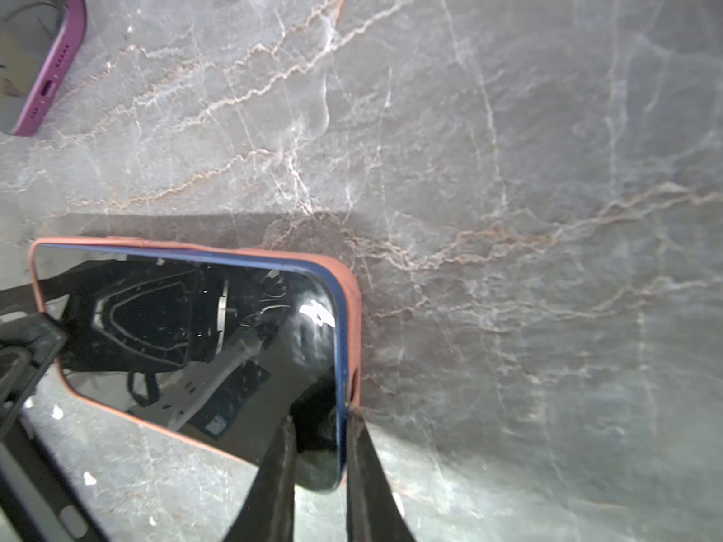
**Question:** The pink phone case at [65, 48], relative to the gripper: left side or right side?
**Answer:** Left

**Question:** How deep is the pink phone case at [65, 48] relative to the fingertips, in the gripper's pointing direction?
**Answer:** 3.0 in

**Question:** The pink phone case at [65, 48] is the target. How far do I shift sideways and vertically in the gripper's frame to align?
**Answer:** Left: 3.7 in; up: 4.0 in

